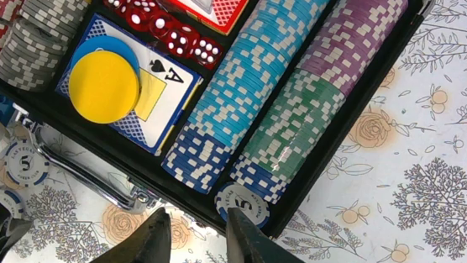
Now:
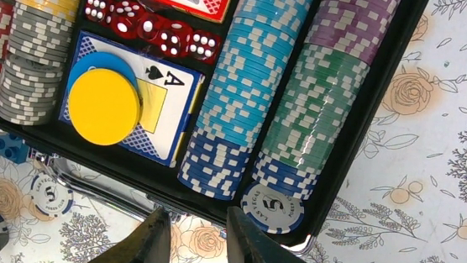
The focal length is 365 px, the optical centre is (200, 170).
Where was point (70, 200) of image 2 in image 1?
[45, 172]
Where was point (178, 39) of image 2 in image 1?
[186, 40]
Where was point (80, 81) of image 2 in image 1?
[85, 59]
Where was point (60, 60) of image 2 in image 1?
[69, 36]
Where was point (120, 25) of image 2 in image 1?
[134, 17]
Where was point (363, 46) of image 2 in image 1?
[344, 80]
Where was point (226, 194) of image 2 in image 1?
[204, 187]
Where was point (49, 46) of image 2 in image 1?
[62, 20]
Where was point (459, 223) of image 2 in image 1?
[393, 247]
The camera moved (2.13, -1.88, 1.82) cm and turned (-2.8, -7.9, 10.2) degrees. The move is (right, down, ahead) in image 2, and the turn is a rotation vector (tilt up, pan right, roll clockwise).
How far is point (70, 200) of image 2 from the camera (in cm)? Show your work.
In image 1: (45, 172)
Lens distortion: small
Corrected for the turn = (45, 172) rotated by (2.8, 7.9, -10.2) degrees = (102, 176)
Shift in x = 102 - 70 = 32 px
Pixels from centre = 102 - 200 = -98 px
Depth = (focal length × move right - pixels from centre × move ahead) / shift = (365 × 2.13 - (-98) × 1.82) / 32 = (777.45 - (-178.36)) / 32 = 955.81 / 32 = 29.9 cm
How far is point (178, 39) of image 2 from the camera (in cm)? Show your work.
In image 1: (186, 40)
Lens distortion: small
Corrected for the turn = (186, 40) rotated by (2.8, 7.9, -10.2) degrees = (211, 20)
Shift in x = 211 - 178 = 33 px
Pixels from centre = 211 - 200 = 11 px
Depth = (focal length × move right - pixels from centre × move ahead) / shift = (365 × 2.13 - 11 × 1.82) / 33 = (777.45 - 20.02) / 33 = 757.43 / 33 = 23.0 cm
